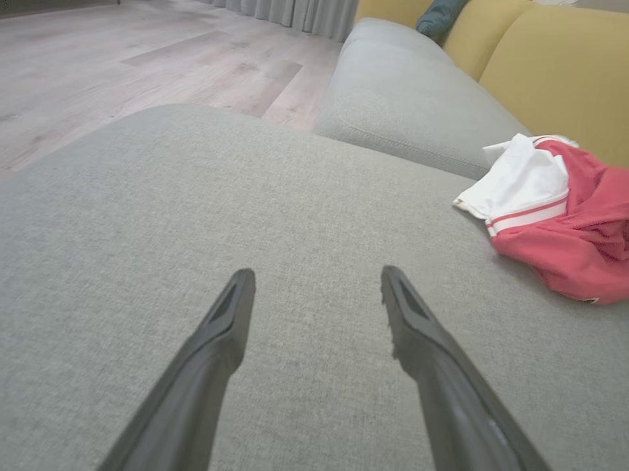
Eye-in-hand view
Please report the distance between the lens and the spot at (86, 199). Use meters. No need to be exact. 0.24 meters
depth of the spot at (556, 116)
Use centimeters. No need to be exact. 84 centimeters
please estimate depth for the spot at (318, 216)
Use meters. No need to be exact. 0.27 meters
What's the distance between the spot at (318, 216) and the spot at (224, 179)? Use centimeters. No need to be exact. 9 centimeters
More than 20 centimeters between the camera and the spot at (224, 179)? yes
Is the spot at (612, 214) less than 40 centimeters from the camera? yes
